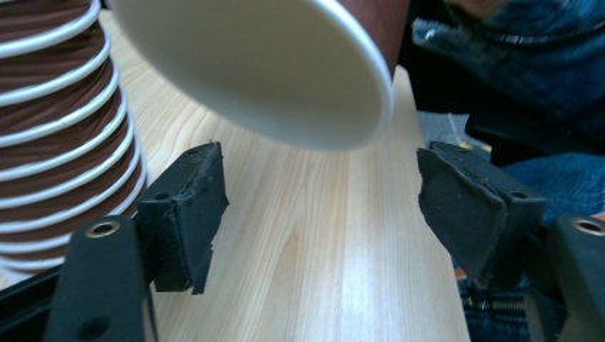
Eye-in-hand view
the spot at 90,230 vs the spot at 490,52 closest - The spot at 90,230.
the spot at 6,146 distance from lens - 11 centimetres.
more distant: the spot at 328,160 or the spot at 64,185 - The spot at 328,160.
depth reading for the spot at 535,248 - 7 centimetres.
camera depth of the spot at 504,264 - 8 centimetres.
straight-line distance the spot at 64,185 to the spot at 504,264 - 16 centimetres.
